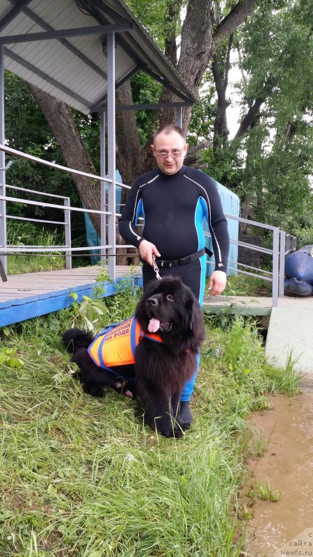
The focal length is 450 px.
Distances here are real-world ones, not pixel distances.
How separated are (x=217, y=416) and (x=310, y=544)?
1.18 metres

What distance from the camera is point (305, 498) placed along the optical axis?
227 cm

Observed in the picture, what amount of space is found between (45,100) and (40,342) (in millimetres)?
4571

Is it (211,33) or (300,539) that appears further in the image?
(211,33)

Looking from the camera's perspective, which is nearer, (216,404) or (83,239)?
(216,404)

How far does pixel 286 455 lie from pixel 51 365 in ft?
5.32

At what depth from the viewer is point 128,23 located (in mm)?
3926

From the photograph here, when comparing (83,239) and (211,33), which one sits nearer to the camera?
(211,33)

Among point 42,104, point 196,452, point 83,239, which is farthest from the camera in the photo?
point 83,239

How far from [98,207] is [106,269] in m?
1.66

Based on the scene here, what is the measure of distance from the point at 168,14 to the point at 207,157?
4.76 metres

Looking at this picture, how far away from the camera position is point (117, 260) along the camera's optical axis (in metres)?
6.95

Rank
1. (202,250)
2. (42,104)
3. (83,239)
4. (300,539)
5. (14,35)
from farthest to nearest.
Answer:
(83,239), (42,104), (14,35), (202,250), (300,539)

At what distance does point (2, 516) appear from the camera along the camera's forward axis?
1.76 meters

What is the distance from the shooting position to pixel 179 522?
1.82 m

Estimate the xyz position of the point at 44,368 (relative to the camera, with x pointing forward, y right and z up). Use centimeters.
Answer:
(308, -76, -61)

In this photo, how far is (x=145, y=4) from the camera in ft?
35.1

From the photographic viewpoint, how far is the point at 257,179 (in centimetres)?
1251

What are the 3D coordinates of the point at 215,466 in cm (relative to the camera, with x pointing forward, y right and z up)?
(218, 29, -90)

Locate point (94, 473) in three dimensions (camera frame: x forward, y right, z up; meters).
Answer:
(2.13, -0.29, -0.92)

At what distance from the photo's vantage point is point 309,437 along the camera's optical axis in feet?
9.75

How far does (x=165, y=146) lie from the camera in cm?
269

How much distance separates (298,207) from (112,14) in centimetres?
941
